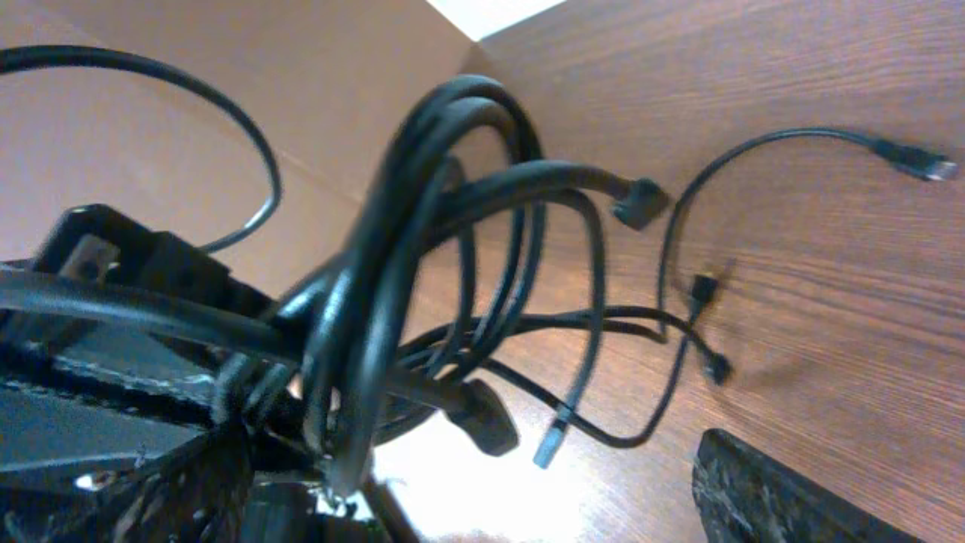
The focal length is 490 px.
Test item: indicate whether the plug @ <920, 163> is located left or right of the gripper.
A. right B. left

A. right

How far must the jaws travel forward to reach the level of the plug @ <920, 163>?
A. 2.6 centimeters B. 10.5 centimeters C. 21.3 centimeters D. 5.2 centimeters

C. 21.3 centimeters

